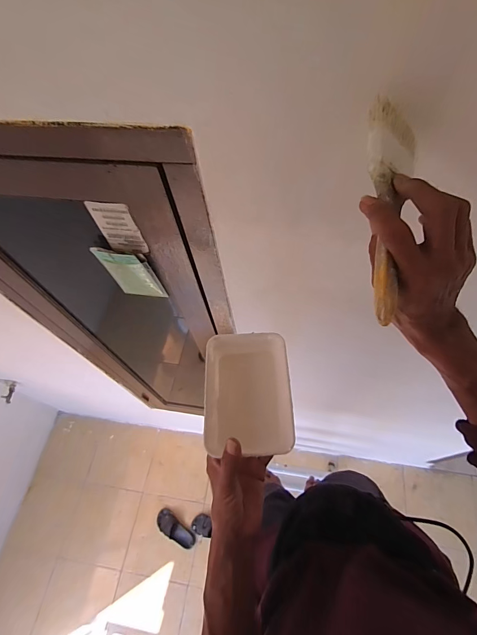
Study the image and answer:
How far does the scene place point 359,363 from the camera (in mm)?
1149

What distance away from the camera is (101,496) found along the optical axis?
222.1 centimetres

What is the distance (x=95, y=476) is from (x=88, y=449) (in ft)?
0.603

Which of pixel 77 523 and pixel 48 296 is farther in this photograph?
pixel 77 523

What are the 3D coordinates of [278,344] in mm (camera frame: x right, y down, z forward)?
(58, 38, 475)

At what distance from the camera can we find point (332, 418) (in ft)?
4.281

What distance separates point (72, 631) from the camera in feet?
6.488

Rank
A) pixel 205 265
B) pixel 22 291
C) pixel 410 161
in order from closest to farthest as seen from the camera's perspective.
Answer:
pixel 410 161, pixel 205 265, pixel 22 291

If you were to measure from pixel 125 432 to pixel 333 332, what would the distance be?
5.852 feet

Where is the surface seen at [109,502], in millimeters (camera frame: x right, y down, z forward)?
(-859, 1236, 2222)

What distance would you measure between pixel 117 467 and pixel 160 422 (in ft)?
1.271

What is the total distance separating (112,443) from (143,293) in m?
1.950

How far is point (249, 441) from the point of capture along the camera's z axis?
450 millimetres

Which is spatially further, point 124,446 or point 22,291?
point 124,446

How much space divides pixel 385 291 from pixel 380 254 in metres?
0.033

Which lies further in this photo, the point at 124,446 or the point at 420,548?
the point at 124,446

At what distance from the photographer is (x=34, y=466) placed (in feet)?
7.571

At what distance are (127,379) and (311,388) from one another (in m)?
0.800

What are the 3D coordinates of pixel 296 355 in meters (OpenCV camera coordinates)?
(0.225, 0.145, 1.247)

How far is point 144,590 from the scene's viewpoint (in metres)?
1.916

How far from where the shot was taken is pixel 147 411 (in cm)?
249.0

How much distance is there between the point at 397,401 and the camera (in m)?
1.106

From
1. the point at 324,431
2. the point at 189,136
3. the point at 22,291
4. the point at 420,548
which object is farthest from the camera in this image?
the point at 324,431
